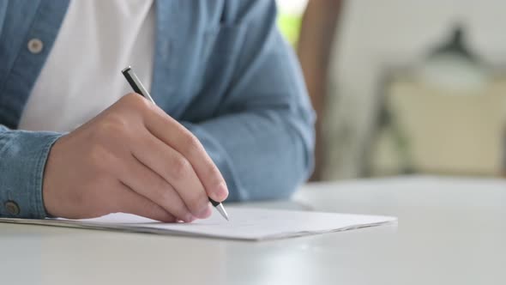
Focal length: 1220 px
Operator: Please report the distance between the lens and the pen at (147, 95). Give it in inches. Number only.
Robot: 32.8
